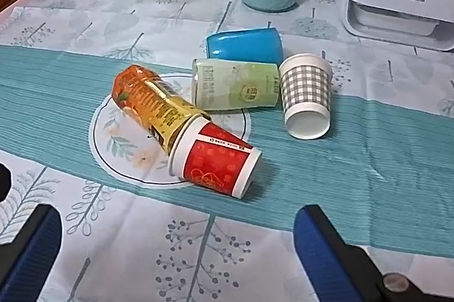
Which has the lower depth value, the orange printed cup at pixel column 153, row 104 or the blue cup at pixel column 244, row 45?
orange printed cup
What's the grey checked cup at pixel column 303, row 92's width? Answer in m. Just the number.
0.060
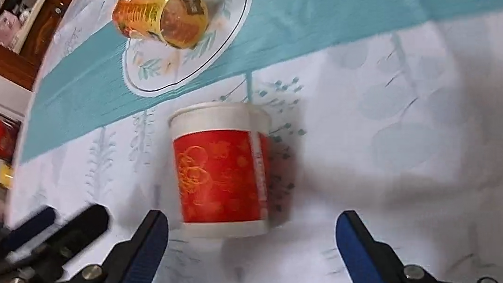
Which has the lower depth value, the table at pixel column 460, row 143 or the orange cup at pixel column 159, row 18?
table
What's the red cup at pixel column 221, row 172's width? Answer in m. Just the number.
0.056
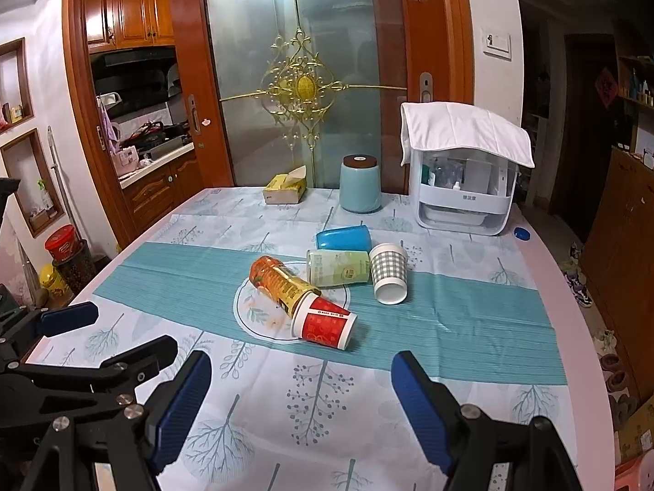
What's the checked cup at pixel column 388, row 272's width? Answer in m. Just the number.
0.060
